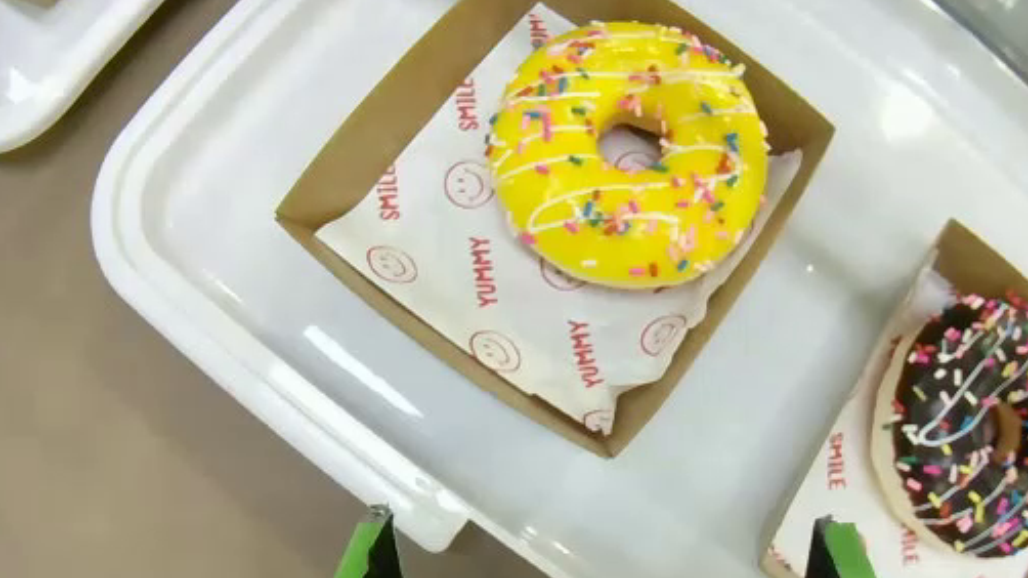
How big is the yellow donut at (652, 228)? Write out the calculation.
True size: about 9.2 cm
Edges: (488, 155), (766, 155)
Size in pixels = 766 - 488 = 278 px
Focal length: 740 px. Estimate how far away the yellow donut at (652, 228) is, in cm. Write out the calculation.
Depth = focal length * true size / size in pixels = 740 * 9.2 / 278 = 24.5 cm
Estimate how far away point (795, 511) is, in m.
0.252
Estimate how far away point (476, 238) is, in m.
0.254
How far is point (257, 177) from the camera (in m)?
0.248
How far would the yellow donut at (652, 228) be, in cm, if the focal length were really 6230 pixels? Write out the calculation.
Depth = focal length * true size / size in pixels = 6230 * 9.2 / 278 = 206.2 cm
